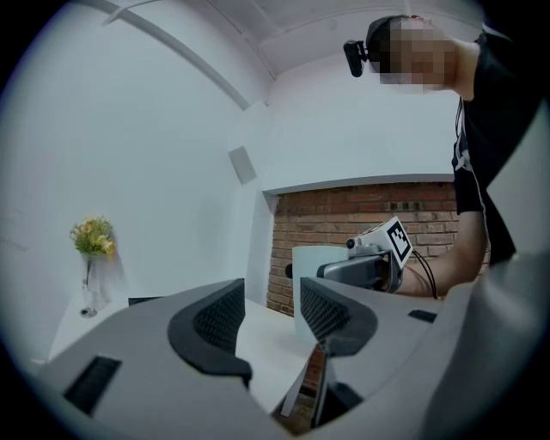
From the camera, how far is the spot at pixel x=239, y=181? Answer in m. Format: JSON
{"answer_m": 0.86}
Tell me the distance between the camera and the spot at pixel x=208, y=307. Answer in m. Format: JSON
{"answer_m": 0.06}
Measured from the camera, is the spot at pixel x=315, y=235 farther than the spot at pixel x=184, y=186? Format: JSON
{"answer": true}
